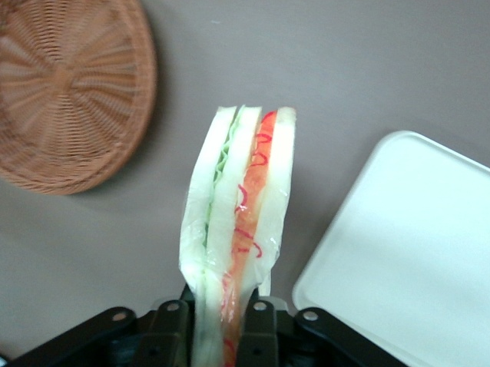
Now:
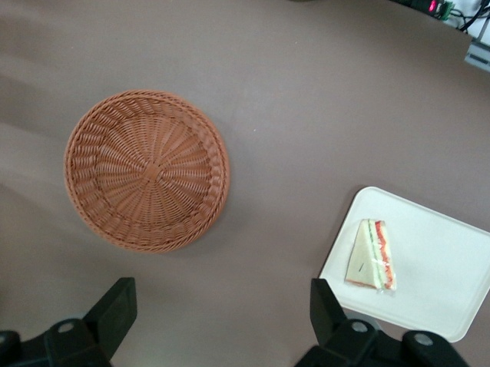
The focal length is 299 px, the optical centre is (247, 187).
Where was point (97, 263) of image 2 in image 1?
[3, 202]
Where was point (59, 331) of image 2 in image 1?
on the gripper
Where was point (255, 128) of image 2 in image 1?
[215, 20]
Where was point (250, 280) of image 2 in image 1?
hidden
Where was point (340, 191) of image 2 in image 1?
[350, 138]
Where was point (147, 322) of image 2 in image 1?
[58, 291]
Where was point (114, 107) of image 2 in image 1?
out of view
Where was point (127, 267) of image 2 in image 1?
[37, 213]
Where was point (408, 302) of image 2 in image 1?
[457, 352]
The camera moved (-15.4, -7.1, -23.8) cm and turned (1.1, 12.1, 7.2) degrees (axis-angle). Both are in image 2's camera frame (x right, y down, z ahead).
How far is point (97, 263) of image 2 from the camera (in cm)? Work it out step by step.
Match in image 1: (3, 202)
Lens distortion: small
Corrected for the turn = (3, 202) rotated by (-1.1, -12.1, -7.2) degrees = (-121, 254)
Shift in x = -121 - 97 = -218 px
Pixels from centre = -121 - 247 = -368 px
Depth = (focal length · move right - pixels from centre · move ahead) / shift = (299 · (-15.4) - (-368) · (-23.8)) / (-218) = (-4604.6 - 8758.4) / (-218) = -13363 / (-218) = 61.3 cm
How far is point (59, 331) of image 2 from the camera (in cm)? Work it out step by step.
Match in image 1: it moves with the camera, so can't triangulate
Depth ≈ 10.1 cm
